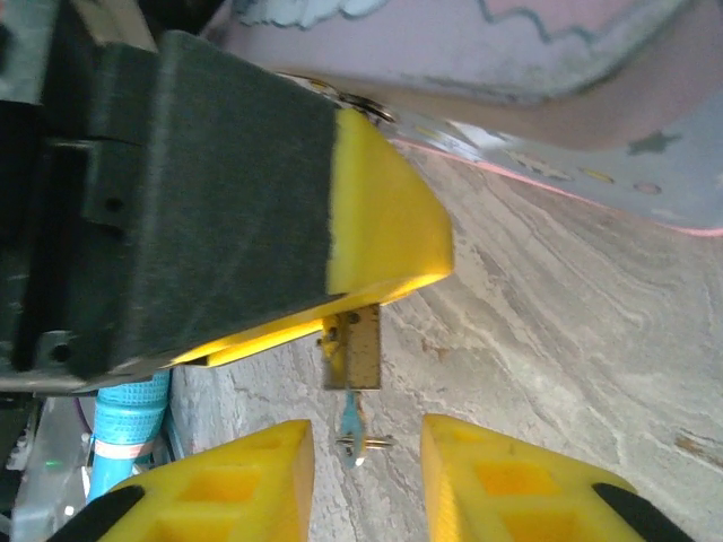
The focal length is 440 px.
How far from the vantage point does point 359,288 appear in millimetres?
74

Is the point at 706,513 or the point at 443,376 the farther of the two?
the point at 443,376

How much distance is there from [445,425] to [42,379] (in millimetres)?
68

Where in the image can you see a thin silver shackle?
[377,443]

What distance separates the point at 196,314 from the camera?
0.07 meters

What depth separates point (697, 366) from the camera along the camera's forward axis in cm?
9.2

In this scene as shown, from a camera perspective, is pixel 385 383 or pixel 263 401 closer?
pixel 385 383

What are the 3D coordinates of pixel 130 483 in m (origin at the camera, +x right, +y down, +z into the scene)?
(-0.035, 0.032, 0.065)

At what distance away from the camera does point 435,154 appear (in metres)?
0.16

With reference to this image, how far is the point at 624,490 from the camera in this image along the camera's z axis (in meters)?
0.06

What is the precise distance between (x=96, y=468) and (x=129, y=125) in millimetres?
294

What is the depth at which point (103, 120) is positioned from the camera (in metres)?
0.07

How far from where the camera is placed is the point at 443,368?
0.14 metres

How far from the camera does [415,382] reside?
149 mm

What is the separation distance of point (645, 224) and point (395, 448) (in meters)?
0.10

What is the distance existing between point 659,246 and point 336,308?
0.08 meters

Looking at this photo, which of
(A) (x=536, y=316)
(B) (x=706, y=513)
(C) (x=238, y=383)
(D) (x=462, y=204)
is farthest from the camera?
(C) (x=238, y=383)

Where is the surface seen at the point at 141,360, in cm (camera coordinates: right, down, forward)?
(-3.2, 1.3, 6.4)
